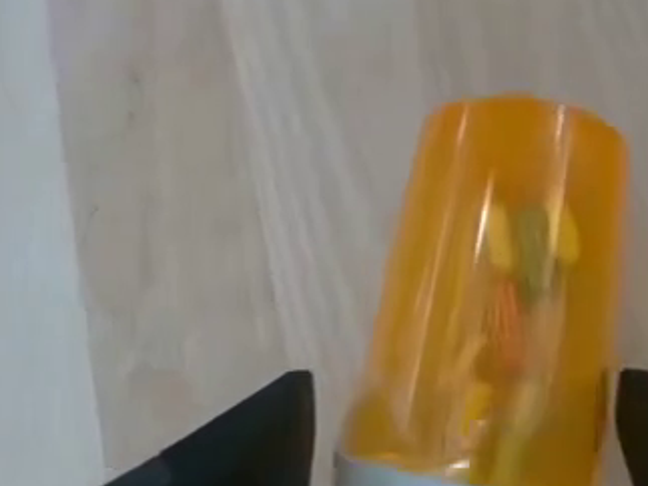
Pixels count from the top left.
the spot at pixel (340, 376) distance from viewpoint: 13.8 centimeters
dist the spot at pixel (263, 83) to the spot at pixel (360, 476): 9.9 centimeters
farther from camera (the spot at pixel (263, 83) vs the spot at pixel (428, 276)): the spot at pixel (263, 83)
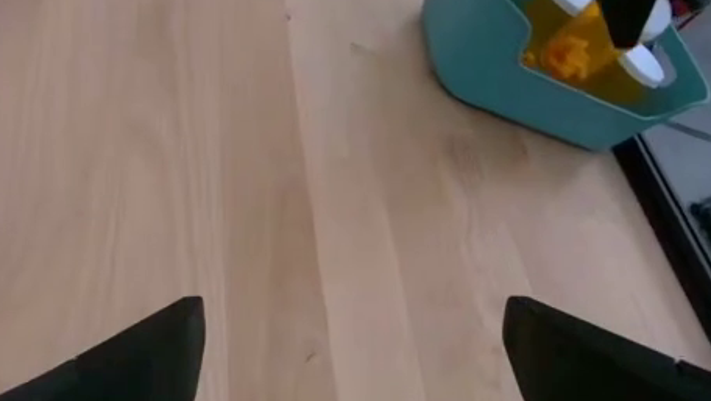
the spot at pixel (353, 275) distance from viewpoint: 25.0 centimeters
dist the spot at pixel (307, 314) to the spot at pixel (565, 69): 28.9 centimeters
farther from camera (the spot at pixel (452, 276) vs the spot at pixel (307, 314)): the spot at pixel (452, 276)
